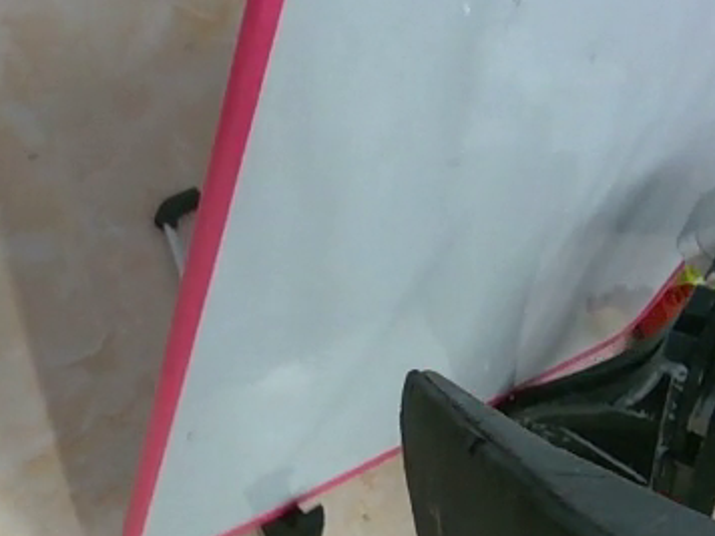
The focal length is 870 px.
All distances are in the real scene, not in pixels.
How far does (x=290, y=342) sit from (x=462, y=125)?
7.7cm

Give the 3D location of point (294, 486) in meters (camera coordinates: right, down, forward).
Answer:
(-0.025, 0.085, 0.336)

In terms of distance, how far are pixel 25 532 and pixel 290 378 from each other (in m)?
0.149

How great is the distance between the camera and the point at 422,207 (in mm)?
255

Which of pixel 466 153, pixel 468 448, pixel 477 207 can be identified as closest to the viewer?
pixel 468 448

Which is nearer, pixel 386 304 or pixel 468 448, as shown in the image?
pixel 468 448

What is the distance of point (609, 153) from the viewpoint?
12.43 inches

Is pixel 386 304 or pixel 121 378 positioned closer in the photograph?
pixel 386 304

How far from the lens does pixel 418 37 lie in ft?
0.657

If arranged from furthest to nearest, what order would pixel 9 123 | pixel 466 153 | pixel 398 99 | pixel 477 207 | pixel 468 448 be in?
pixel 9 123, pixel 477 207, pixel 466 153, pixel 398 99, pixel 468 448

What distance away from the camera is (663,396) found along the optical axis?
0.394m

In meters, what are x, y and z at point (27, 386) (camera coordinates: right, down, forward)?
(-0.137, 0.050, 0.343)

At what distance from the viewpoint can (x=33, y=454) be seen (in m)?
0.341

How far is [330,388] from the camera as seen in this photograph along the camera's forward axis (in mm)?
298

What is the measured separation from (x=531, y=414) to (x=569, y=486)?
0.356 meters

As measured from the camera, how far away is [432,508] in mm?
134

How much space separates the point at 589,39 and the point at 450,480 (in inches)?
6.52

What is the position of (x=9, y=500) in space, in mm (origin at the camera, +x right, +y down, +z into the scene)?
(-141, 95, 332)

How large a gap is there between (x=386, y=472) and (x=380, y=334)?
0.181m

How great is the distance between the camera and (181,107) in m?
0.409

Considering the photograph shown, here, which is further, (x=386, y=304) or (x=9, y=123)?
(x=9, y=123)

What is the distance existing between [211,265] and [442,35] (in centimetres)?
7.5

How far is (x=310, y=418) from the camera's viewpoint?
0.303 meters
